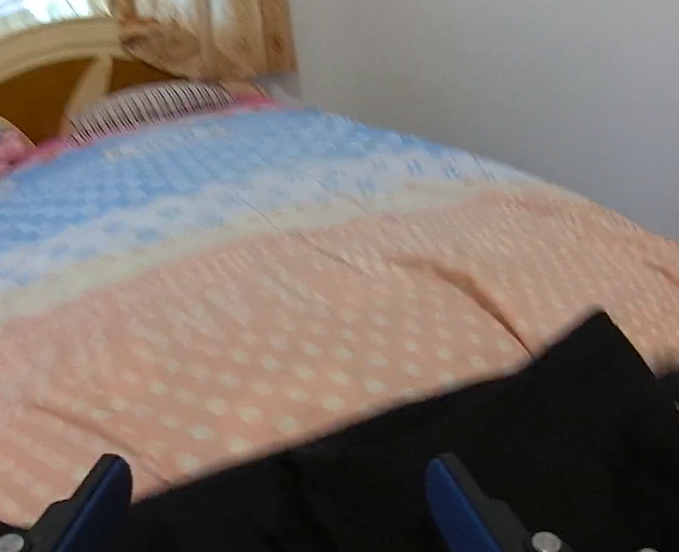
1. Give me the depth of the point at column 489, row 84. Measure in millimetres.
1371 mm
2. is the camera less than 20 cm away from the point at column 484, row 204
no
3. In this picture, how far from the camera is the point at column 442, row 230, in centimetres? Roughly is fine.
43 cm
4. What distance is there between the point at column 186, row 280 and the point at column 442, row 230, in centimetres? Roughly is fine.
26 cm
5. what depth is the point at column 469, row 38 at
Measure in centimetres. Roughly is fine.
135 cm
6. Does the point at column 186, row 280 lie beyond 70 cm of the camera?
no
